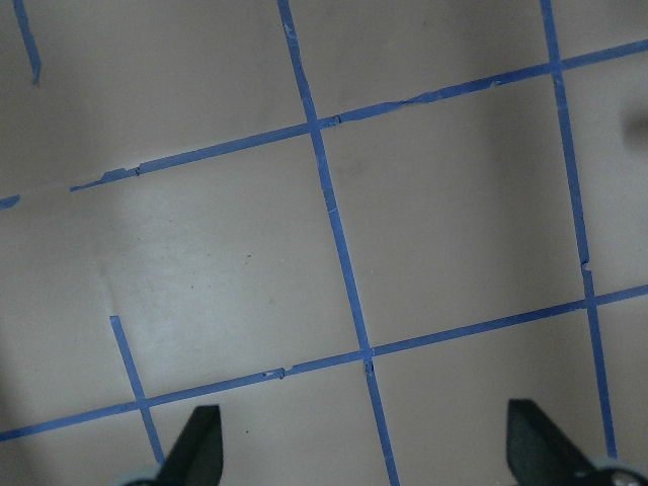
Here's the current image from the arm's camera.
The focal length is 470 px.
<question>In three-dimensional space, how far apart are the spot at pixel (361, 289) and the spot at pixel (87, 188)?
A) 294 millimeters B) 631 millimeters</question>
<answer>A</answer>
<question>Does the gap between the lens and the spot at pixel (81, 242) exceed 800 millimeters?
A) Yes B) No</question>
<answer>B</answer>
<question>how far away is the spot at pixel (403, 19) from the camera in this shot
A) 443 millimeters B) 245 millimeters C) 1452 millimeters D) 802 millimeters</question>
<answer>A</answer>
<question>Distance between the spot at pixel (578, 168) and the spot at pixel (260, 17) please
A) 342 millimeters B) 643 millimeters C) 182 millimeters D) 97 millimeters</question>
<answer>A</answer>
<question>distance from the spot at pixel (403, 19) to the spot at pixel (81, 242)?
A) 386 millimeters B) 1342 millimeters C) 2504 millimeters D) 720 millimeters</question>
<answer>A</answer>
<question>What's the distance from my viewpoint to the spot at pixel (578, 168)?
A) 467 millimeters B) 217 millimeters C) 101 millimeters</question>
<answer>A</answer>
